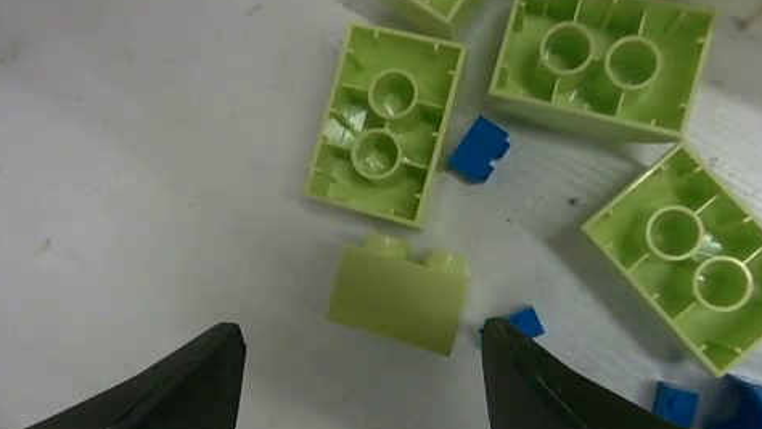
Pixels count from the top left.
What lateral offset do the fingertips have to make up to be aligned with the lime-green brick at pixel (704, 262)? (Unit: cm) Right 8.0 centimeters.
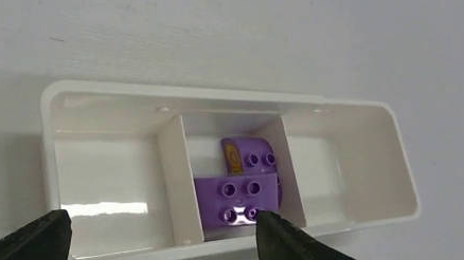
What lateral offset do the fingertips have to make up to be aligned with the white container tray at pixel (126, 147)? (Unit: cm) Left 3.4 centimeters.
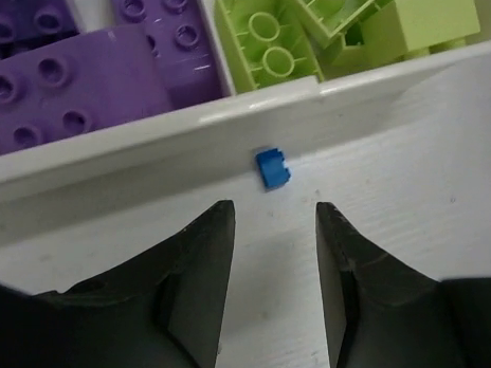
What lateral offset do the fingertips have to make up to be aligned with the small blue brick at pixel (274, 172)? (Unit: cm) Left 0.4 centimeters.
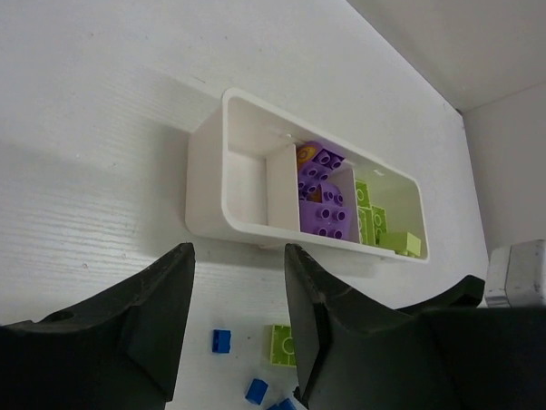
What lateral offset do the fingertips have to make up to be aligned with the purple block at pixel (321, 219)? (Unit: cm) Right 5.8 centimeters.
